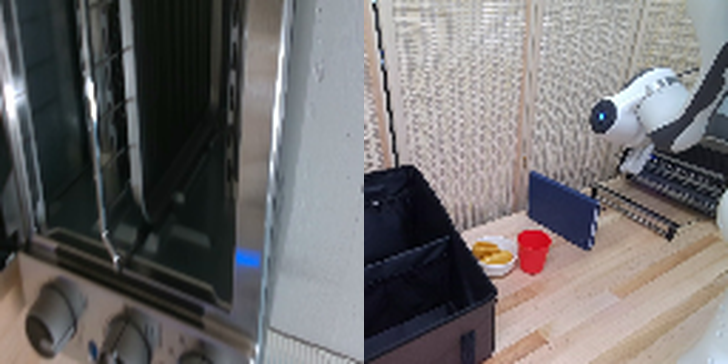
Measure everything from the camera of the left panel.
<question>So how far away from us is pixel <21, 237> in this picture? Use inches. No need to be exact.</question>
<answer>11 inches</answer>
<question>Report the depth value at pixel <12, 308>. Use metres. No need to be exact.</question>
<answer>0.30 metres</answer>
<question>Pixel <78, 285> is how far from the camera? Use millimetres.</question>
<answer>268 millimetres</answer>
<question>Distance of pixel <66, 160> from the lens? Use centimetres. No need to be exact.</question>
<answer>32 centimetres</answer>
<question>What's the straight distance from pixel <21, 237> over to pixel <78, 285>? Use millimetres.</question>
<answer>59 millimetres</answer>
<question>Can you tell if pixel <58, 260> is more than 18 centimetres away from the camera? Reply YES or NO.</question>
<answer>YES</answer>
